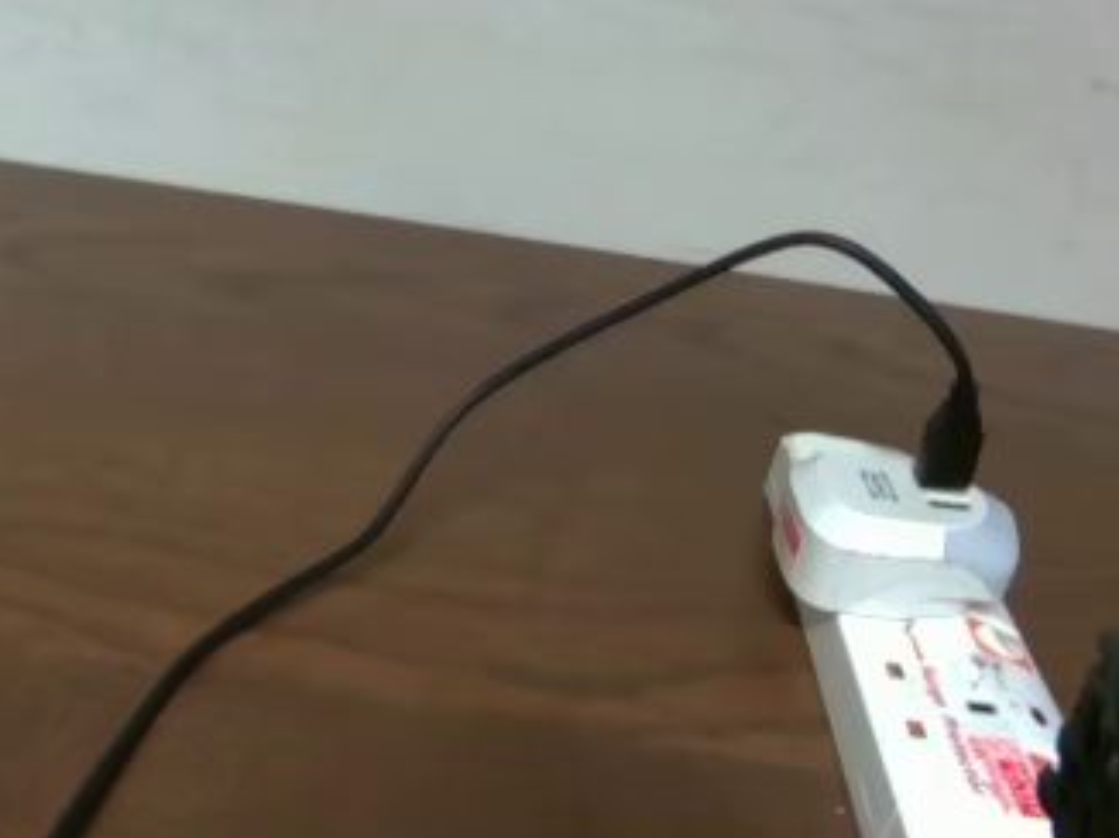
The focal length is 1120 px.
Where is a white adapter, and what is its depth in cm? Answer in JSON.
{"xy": [894, 551], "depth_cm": 33.1}
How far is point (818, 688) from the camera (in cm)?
34.2
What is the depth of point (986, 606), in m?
0.339
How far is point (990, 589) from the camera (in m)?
0.337
